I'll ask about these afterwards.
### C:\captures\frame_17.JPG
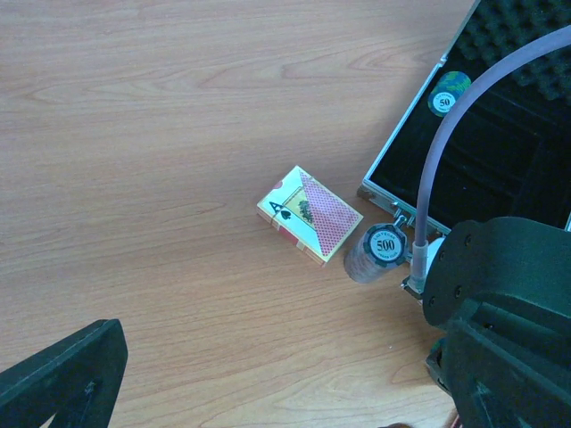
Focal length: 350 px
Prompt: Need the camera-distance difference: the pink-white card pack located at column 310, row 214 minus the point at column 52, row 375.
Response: 28.6 cm farther.

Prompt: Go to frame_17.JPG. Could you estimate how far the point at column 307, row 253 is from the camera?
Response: Roughly 35.0 cm from the viewpoint.

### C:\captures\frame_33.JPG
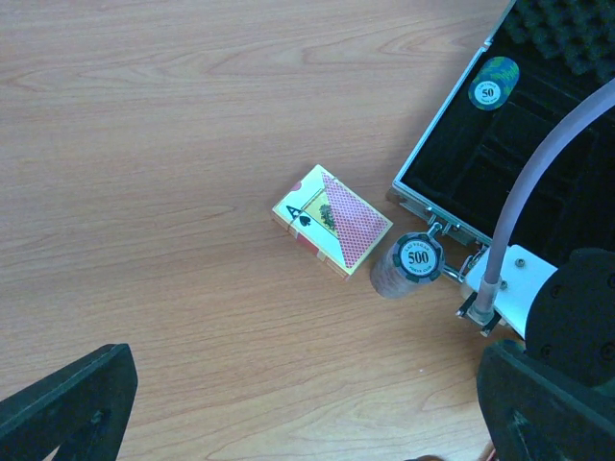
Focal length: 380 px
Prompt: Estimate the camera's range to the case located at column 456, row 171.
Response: The depth is 36.5 cm.

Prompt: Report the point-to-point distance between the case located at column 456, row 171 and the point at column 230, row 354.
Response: Roughly 27.0 cm in a straight line.

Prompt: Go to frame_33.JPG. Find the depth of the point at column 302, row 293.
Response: It's about 33.2 cm away.

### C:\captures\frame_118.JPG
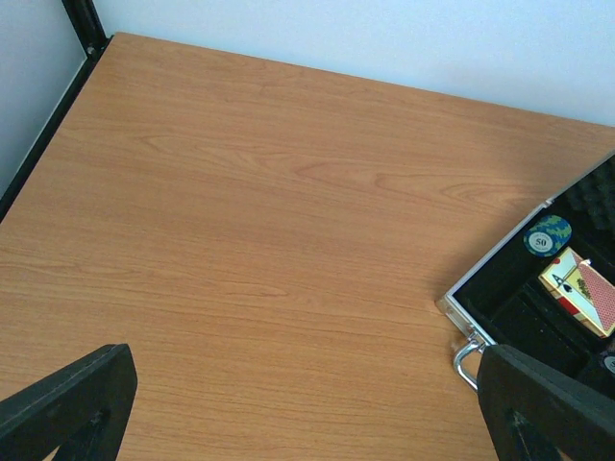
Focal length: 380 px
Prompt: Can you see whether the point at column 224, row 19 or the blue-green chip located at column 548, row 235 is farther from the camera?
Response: I think the point at column 224, row 19.

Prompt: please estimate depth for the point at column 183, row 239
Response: Roughly 42.4 cm.

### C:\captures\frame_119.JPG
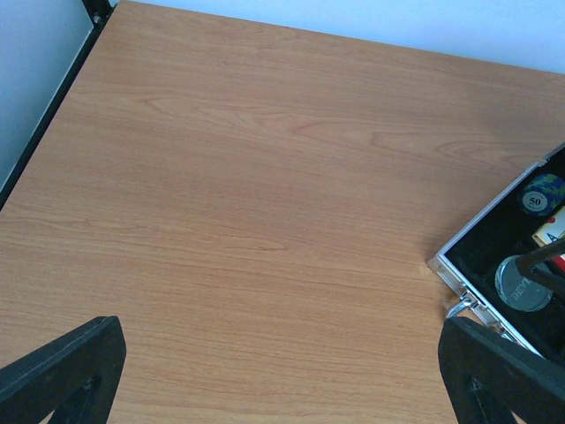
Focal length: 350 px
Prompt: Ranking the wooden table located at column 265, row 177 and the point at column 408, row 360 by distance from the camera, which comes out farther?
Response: The wooden table located at column 265, row 177 is deeper.

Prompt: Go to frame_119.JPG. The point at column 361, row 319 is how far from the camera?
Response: It's 36.6 cm away.

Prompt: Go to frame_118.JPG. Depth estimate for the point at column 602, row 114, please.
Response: Somewhere near 61.4 cm.

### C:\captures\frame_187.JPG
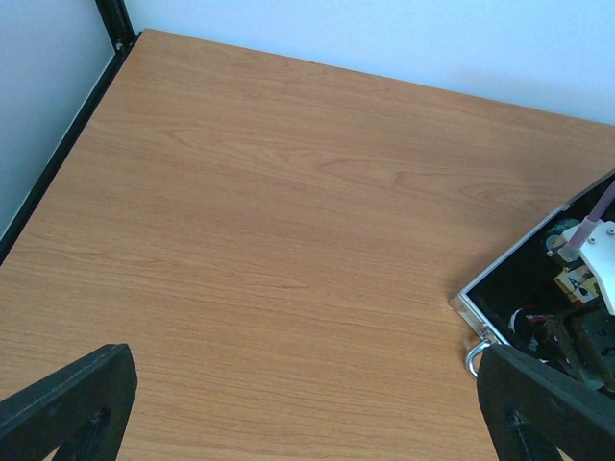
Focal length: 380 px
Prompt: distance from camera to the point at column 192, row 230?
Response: It's roughly 43.7 cm from the lens.

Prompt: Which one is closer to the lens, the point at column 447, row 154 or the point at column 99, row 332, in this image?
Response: The point at column 99, row 332, by the look of it.

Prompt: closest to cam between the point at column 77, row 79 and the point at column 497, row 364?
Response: The point at column 497, row 364, by the look of it.

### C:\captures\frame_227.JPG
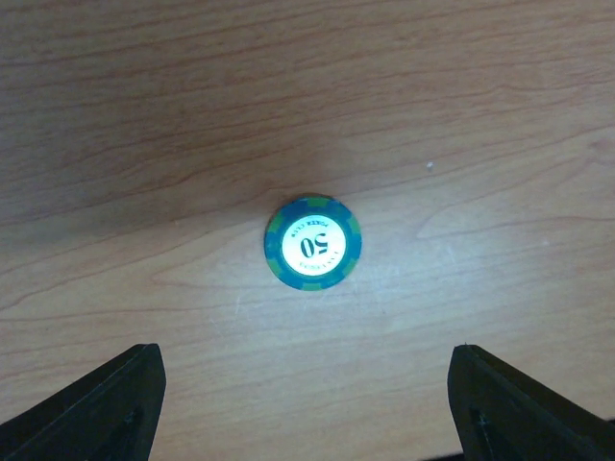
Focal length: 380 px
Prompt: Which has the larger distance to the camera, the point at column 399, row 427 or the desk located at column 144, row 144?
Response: The point at column 399, row 427 is the farther one.

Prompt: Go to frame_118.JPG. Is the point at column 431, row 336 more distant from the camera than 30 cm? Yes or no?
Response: Yes.

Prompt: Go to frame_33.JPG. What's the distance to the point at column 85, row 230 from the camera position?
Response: Its depth is about 33.9 cm.

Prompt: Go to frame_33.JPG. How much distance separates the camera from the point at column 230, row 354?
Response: Close to 31.1 cm.

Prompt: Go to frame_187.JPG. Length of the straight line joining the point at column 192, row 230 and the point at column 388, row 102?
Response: Around 35.5 cm.

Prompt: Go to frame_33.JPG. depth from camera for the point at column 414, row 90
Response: It's about 41.8 cm away.

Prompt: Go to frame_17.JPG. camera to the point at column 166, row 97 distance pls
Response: Roughly 42.4 cm.

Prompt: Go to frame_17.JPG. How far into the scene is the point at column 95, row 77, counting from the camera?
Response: The depth is 43.0 cm.

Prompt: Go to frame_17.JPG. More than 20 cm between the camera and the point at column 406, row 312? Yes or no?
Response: Yes.

